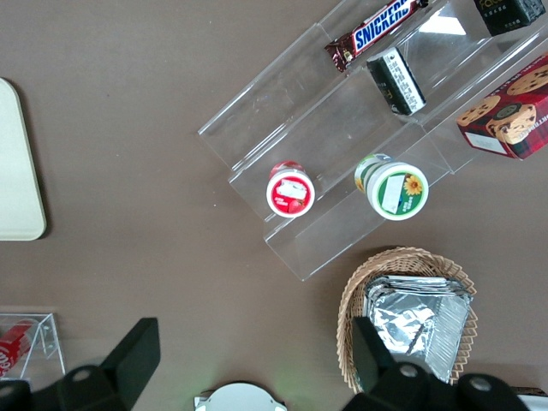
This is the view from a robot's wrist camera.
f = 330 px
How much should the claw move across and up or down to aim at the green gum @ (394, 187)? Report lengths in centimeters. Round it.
12 cm right, 5 cm up.
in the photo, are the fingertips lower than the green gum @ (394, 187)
Yes.
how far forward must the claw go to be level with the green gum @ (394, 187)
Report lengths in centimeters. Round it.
16 cm.
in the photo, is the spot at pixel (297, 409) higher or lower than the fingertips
Lower.
